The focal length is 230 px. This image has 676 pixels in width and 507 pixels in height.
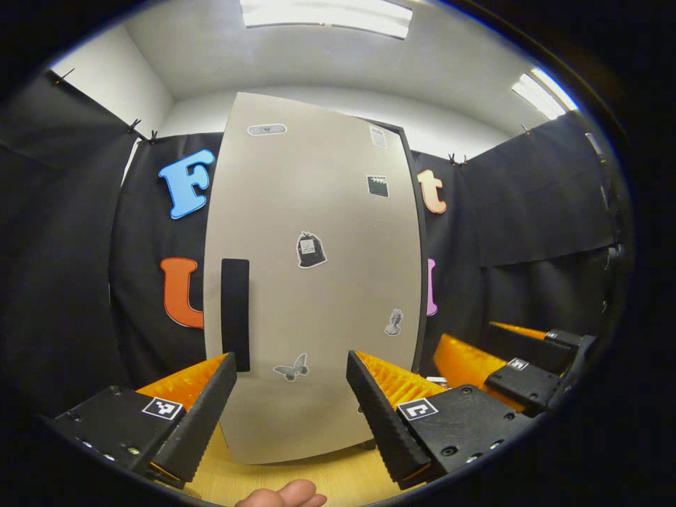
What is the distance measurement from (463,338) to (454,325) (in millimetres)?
117

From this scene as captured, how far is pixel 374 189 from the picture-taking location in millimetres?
345

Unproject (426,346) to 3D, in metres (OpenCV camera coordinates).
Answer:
(0.416, 0.463, 0.886)

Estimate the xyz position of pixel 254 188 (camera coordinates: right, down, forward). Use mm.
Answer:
(-99, -91, 250)

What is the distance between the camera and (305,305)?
0.862ft

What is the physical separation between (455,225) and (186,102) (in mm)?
2191

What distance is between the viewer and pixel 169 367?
55.5 centimetres

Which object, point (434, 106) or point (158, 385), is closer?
point (158, 385)

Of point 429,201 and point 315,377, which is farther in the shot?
point 429,201

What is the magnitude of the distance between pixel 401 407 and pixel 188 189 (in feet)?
3.107

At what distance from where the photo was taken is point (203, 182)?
2.404 feet

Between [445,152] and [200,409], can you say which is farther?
[445,152]

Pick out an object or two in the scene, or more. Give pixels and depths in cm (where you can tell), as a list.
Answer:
- dark upright handle [235, 313]
- butterfly [291, 371]: 24.1 cm
- cabinet door [315, 282]: 27.3 cm

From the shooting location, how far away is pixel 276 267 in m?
0.251

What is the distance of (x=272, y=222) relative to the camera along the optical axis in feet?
0.840

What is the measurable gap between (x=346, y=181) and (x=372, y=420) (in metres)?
0.321

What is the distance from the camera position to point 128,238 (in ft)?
1.862

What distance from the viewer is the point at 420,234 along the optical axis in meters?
0.381
